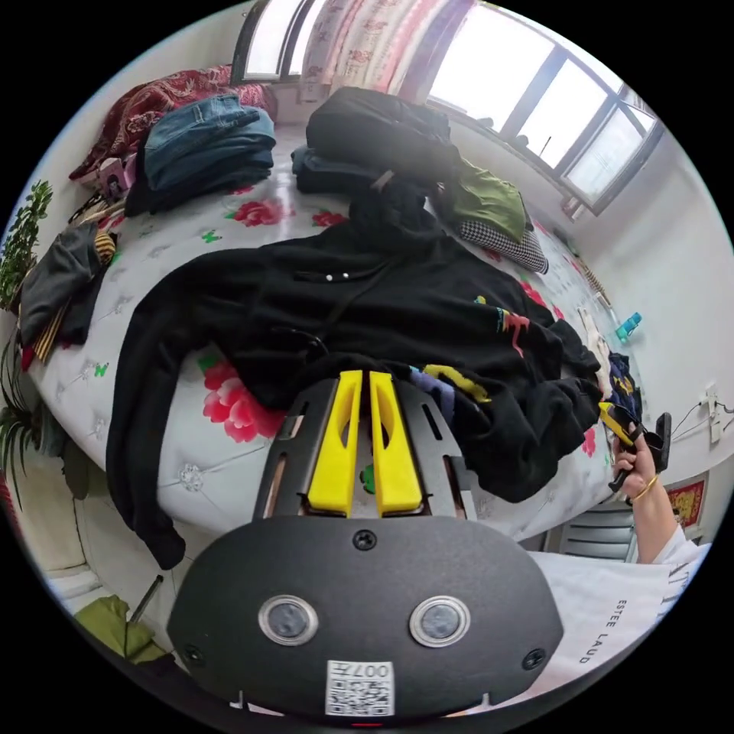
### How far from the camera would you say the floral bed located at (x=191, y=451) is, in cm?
19.6 cm.

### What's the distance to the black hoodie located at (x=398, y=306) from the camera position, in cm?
30.1 cm.

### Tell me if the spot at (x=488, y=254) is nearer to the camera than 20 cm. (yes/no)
No.

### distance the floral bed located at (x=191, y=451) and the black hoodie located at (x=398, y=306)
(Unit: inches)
13.3 in.

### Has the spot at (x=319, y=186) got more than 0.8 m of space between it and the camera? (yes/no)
No.

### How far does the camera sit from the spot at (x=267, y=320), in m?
0.247 m.

